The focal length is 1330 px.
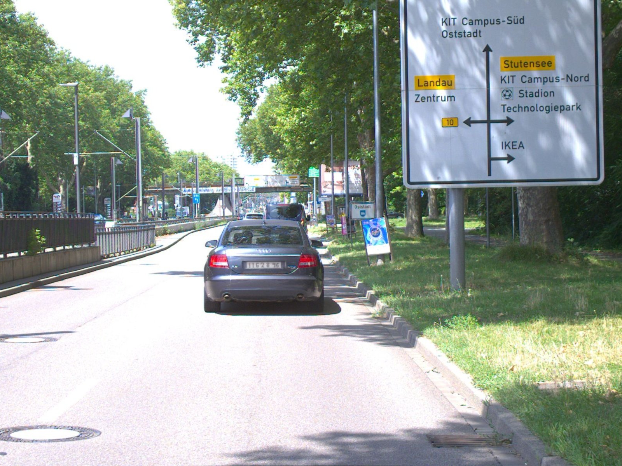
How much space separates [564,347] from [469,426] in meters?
3.42

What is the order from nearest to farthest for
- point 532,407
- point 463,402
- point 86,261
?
1. point 532,407
2. point 463,402
3. point 86,261

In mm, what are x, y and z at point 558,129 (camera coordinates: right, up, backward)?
(4045, 1685, -21809)

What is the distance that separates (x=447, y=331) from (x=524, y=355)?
2644mm

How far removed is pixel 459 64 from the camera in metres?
21.9

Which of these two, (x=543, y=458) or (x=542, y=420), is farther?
(x=542, y=420)

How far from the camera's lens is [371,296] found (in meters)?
24.7

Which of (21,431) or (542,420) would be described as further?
(21,431)

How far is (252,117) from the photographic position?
72578 millimetres

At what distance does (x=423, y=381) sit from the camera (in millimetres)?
12253

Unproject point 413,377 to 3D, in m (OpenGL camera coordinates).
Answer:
(0.98, -1.36, -12.67)

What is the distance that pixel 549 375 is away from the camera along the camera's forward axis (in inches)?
433

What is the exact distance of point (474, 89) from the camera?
21904 mm

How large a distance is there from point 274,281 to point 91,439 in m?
9.86

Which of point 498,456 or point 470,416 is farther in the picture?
point 470,416

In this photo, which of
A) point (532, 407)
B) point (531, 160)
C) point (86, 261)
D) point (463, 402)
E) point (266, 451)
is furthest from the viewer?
point (86, 261)

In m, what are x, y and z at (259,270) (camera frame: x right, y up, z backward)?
(-0.73, -0.53, -19.07)

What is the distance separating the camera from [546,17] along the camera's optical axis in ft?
71.5

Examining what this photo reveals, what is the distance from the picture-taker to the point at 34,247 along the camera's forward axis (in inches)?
1132

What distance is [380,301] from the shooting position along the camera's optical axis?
2261 cm

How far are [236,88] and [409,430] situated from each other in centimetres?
6428

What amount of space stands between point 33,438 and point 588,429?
3766 millimetres

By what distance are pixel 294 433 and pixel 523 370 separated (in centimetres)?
264
